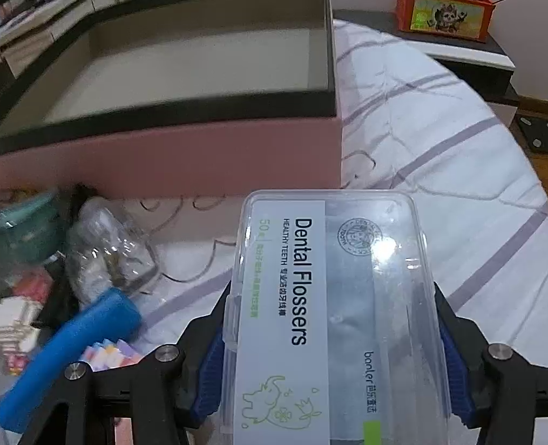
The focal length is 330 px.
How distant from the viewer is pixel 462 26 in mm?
844

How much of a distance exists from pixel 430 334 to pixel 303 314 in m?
0.035

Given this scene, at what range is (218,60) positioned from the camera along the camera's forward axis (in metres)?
0.261

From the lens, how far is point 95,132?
14.4 centimetres

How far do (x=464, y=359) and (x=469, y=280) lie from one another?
71mm

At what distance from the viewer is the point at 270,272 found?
0.094 m

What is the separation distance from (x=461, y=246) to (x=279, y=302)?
97 millimetres

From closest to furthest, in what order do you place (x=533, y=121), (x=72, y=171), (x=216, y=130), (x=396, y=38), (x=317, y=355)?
(x=317, y=355) → (x=216, y=130) → (x=72, y=171) → (x=396, y=38) → (x=533, y=121)

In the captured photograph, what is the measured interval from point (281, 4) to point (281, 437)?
0.340 metres

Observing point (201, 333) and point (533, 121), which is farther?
point (533, 121)

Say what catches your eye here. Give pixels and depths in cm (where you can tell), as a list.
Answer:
- clear floss box [337,337]
- open pink box [164,154]: 15.3 cm

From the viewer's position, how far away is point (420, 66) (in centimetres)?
22.6

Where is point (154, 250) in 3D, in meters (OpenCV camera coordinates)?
(-0.059, 0.014, 0.158)

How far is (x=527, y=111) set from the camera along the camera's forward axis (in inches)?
47.53

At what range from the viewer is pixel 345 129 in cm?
19.0

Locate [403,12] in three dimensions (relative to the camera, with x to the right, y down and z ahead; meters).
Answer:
(0.406, -0.707, 0.890)

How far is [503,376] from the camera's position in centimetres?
5.6

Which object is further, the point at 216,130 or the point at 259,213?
the point at 216,130
